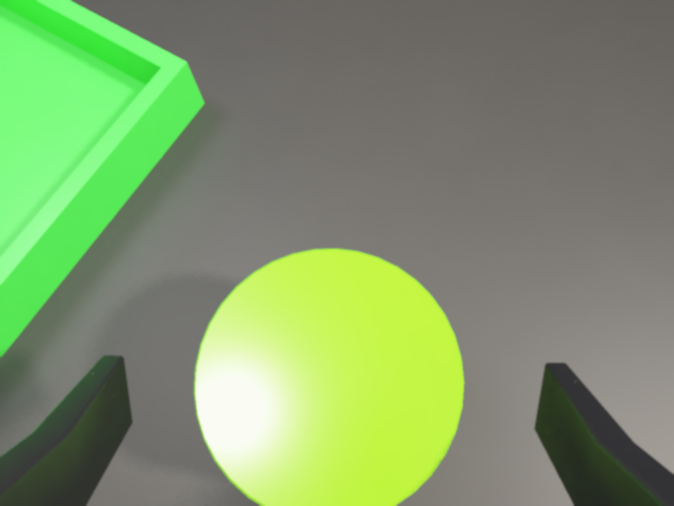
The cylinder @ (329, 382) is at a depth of 4 in.
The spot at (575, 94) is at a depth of 8 in.
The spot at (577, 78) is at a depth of 8 in.
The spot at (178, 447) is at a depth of 6 in.
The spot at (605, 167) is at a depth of 7 in.
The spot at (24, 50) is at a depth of 8 in.
